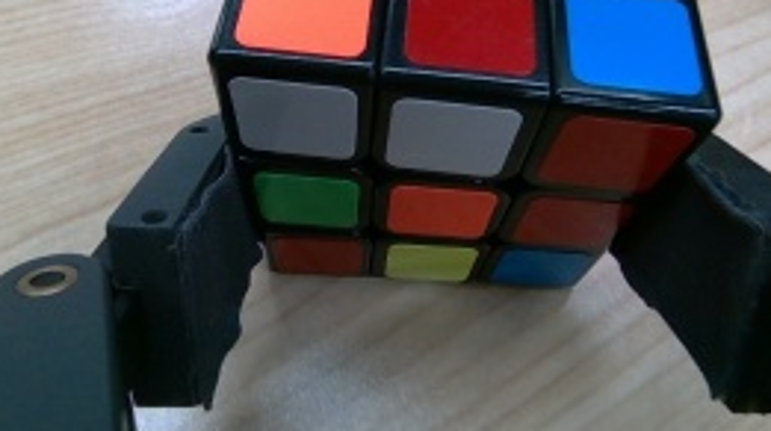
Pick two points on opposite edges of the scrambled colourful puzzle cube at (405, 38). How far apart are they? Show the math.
True size ≈ 4.8 cm
Edges: (220, 28), (704, 55)
Size in the image = √((704 − 220)² + (55 − 28)²) = 485 px
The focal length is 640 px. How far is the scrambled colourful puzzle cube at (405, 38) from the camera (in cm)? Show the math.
Depth = focal length × true size / size in the image = 640 × 4.8 / 485 = 6.3 cm
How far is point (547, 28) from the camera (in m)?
0.065
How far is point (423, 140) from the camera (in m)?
0.068
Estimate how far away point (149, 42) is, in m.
0.142
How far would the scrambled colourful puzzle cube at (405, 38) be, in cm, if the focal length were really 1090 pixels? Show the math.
Depth = focal length × true size / size in the image = 1090 × 4.8 / 485 = 10.8 cm
